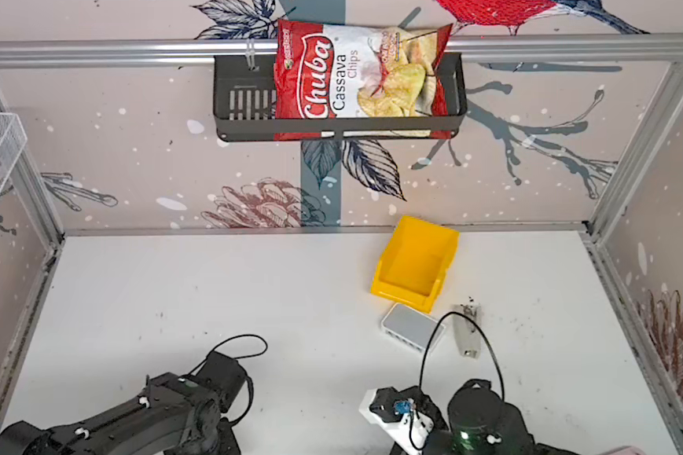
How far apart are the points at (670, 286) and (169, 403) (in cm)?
93.6
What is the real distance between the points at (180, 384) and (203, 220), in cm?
63.5
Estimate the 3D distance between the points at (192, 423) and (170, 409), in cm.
4.8
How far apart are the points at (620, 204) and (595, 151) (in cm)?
14.6
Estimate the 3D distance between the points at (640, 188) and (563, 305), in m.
0.291
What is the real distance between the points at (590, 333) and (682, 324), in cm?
14.8
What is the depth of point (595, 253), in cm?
123.5
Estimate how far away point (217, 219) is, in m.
1.262
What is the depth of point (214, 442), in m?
0.770
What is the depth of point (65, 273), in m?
1.187
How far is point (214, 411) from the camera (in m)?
0.697
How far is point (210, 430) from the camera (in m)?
0.704
